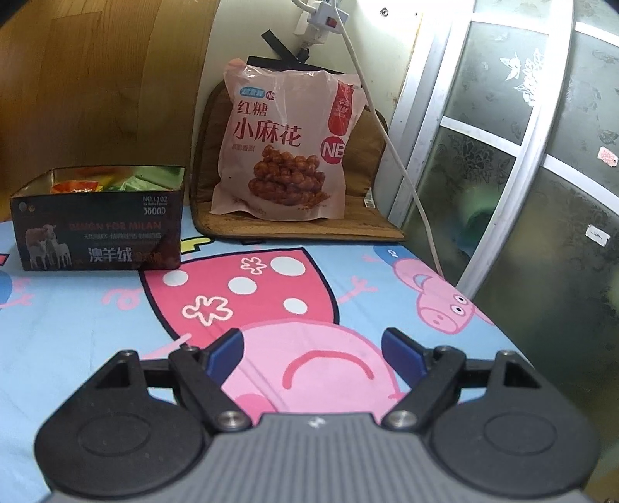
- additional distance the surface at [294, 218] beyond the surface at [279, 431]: 38.0 cm.
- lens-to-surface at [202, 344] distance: 20.5 cm.
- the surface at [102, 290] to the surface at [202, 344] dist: 12.0 cm.
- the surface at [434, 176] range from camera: 55.4 cm.
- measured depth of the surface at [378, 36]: 42.6 cm.
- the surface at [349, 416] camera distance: 5.9 cm.
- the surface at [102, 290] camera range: 21.6 cm.
